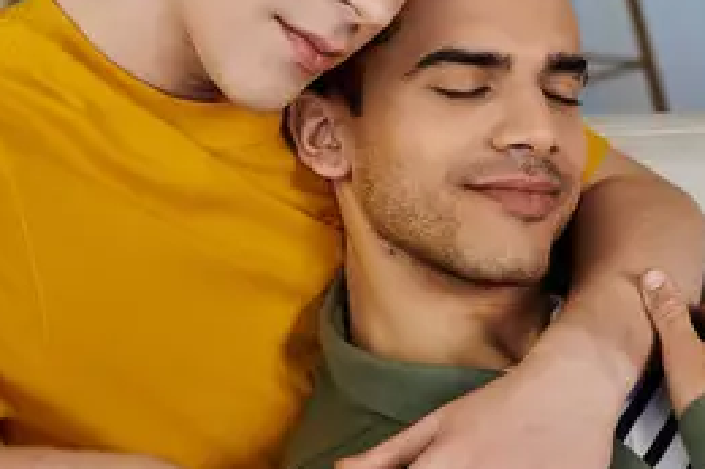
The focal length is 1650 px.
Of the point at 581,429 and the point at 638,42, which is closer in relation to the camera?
the point at 581,429

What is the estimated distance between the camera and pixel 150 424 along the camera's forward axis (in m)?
1.16

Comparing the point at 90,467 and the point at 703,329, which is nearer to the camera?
the point at 90,467

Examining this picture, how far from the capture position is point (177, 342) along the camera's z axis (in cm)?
117

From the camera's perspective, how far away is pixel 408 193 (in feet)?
3.93

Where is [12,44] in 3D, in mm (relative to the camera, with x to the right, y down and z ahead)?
(-239, -133, 1163)

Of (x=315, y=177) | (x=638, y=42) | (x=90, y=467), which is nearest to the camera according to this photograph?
(x=90, y=467)

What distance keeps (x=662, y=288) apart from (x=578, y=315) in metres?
0.08

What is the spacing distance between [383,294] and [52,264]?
0.25 metres

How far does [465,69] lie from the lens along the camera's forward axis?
120 centimetres

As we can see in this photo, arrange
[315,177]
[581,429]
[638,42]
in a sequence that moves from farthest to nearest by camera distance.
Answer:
[638,42]
[315,177]
[581,429]

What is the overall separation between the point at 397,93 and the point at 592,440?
0.31m

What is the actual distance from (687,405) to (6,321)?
450 millimetres

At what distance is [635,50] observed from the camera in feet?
15.9

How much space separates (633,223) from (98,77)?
0.42m

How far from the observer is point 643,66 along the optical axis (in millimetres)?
4688

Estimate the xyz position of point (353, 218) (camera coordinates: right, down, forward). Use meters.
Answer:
(0.00, -0.01, 1.25)

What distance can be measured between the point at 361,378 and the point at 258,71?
0.23m

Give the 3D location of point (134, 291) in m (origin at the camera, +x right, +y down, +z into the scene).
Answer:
(-0.15, 0.04, 1.15)

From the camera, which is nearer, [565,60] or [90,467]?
[90,467]

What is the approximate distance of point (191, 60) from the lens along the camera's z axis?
3.94 ft

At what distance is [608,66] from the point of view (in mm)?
4788

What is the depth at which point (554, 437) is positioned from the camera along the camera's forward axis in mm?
1044
